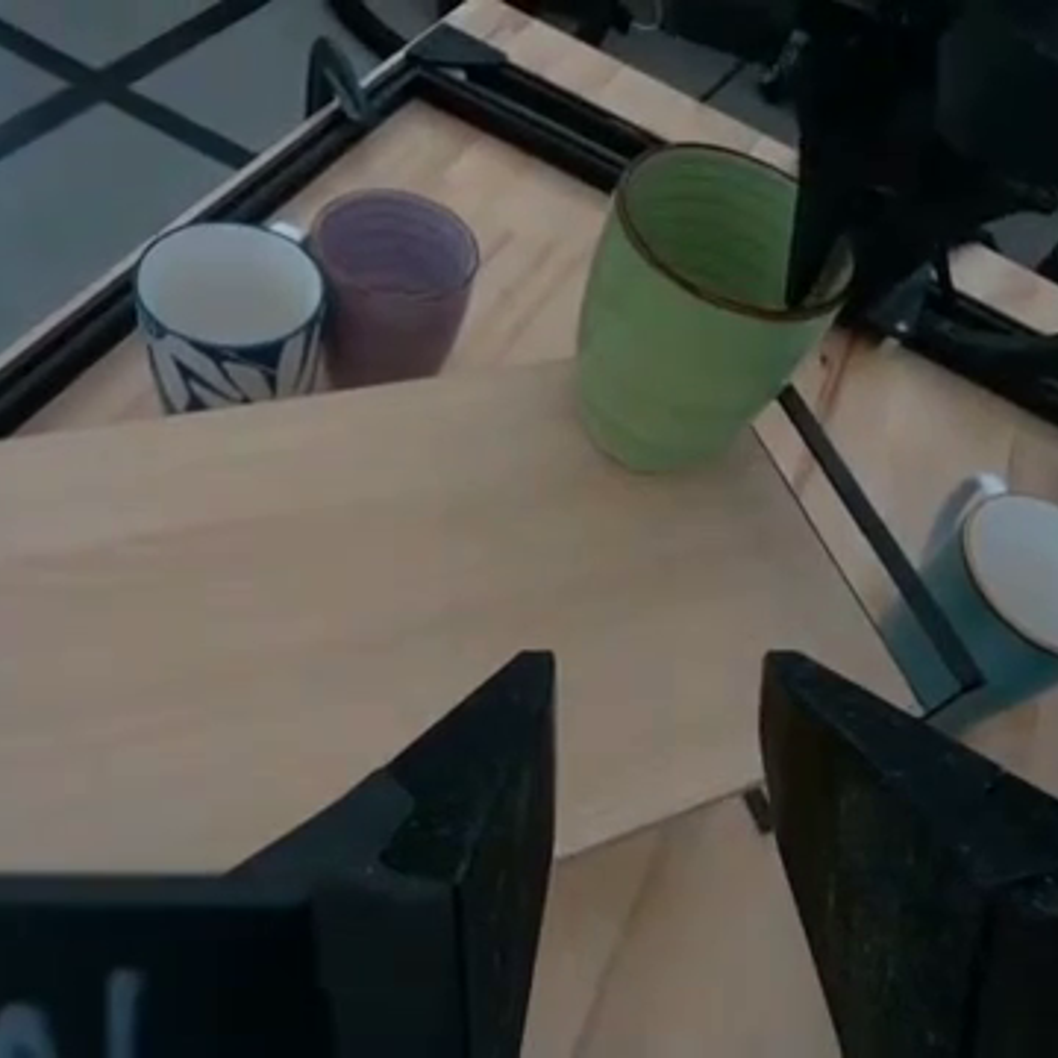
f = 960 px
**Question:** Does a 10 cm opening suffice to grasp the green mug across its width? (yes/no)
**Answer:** yes

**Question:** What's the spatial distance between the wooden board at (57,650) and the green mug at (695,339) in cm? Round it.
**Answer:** 22 cm

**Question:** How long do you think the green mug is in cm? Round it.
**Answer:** 12 cm

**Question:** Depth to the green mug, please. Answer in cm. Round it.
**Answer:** 31 cm

